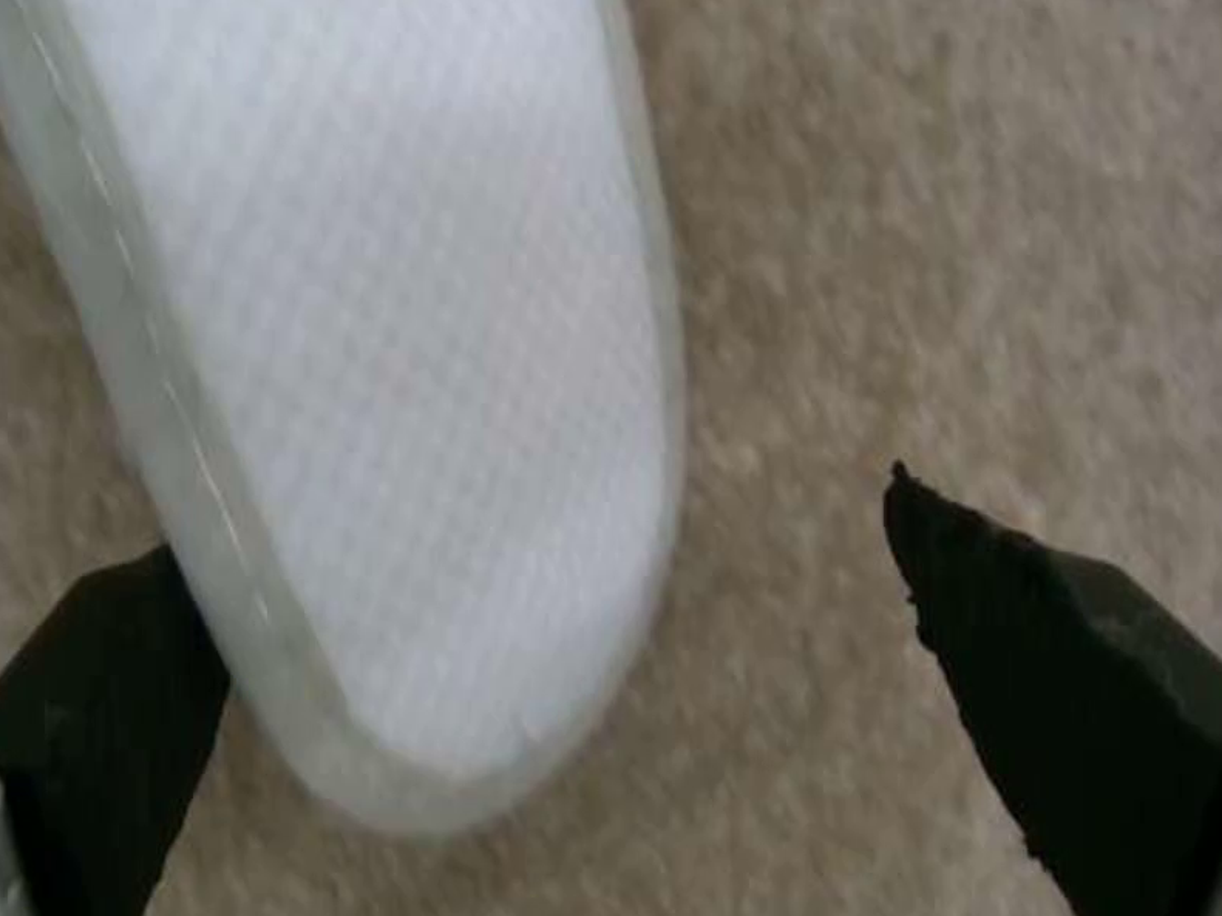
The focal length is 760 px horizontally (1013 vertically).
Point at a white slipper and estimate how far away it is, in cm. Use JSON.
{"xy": [349, 192], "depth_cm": 9.7}
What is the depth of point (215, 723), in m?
0.103
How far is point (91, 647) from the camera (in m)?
0.082
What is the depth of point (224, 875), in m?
0.117
